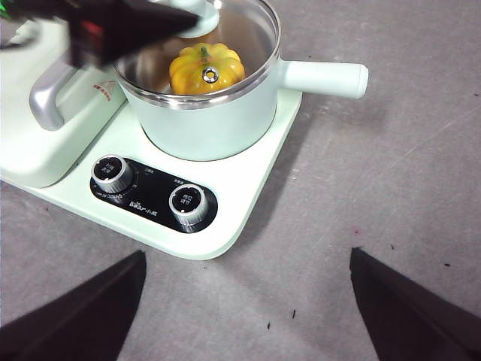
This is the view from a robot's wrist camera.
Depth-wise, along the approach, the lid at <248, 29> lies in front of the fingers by 26.9 centimetres.
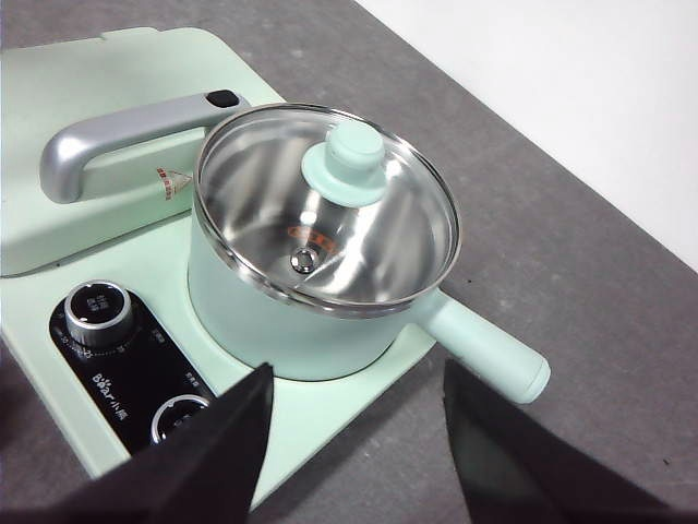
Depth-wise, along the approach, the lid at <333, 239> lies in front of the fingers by 19.8 centimetres.
